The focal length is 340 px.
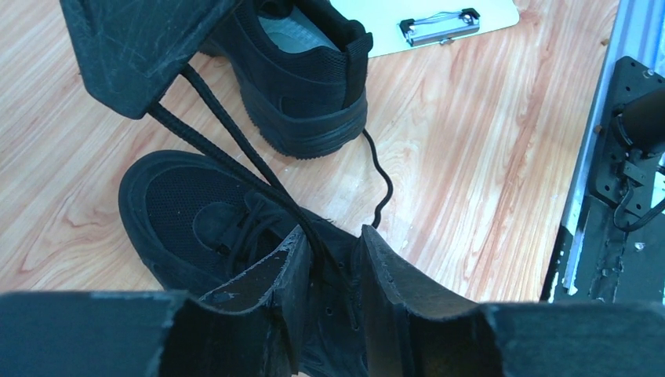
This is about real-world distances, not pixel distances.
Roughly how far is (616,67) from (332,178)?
0.386 m

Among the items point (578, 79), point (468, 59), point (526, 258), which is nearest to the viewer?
point (526, 258)

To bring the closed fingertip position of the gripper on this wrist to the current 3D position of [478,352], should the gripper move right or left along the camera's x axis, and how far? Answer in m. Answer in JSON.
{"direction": "right", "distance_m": 0.016}

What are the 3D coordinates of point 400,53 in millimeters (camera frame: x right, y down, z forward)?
(63, -142, 347)

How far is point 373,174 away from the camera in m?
0.305

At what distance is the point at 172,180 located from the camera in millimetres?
206

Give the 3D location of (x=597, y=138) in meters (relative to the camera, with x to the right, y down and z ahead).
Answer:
(0.289, -0.059, 0.374)

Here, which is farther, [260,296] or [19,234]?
[19,234]

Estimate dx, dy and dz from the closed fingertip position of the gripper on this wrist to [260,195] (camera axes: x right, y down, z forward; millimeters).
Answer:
(-46, -15, 56)

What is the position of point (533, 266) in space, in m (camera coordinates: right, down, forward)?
(0.183, 0.070, 0.316)

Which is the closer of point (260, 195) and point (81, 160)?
point (260, 195)

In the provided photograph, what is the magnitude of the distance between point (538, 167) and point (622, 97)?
0.155 metres

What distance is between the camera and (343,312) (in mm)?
174

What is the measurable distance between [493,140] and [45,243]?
39.1cm

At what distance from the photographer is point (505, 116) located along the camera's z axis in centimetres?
35.5

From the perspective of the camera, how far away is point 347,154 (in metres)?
0.305

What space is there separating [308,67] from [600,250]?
13.30 inches

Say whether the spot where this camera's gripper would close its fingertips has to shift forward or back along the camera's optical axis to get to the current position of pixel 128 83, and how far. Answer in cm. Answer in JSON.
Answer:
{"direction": "back", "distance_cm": 7.2}

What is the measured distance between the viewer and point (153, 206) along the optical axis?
0.202m

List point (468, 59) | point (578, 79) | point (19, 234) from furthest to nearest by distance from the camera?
point (578, 79) → point (468, 59) → point (19, 234)

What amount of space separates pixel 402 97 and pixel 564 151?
18.8cm

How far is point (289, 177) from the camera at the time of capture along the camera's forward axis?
288mm

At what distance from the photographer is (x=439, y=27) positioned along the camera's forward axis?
14.11 inches

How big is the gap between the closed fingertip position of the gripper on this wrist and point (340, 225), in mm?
137

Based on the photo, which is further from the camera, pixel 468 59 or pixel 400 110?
pixel 468 59

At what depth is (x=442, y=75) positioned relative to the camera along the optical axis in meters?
0.351
